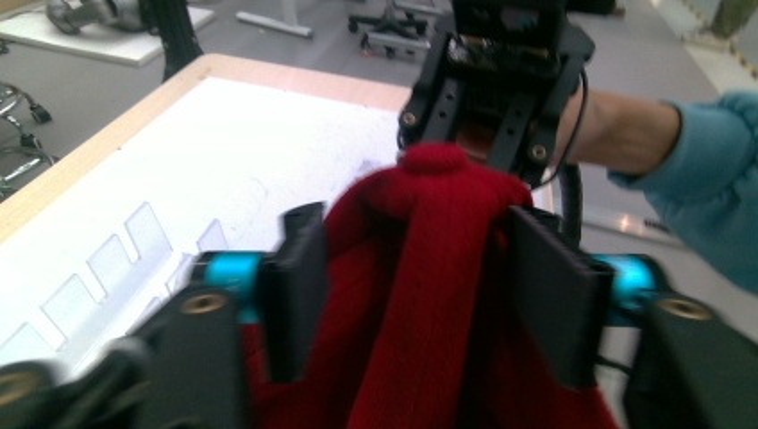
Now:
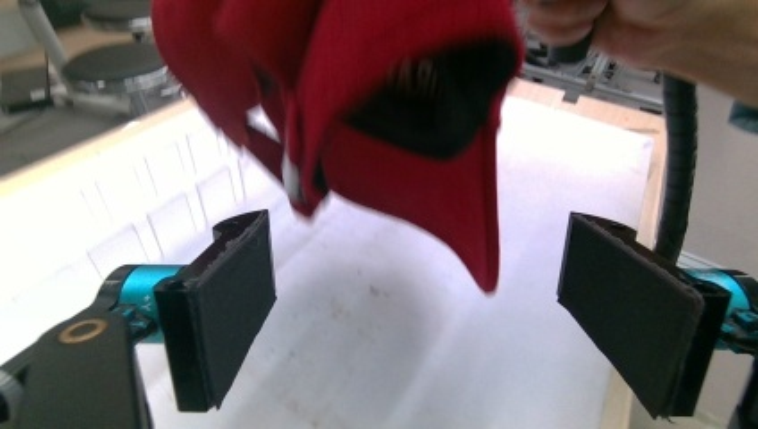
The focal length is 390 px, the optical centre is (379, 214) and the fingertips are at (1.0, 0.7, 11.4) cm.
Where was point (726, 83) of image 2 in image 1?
[606, 162]
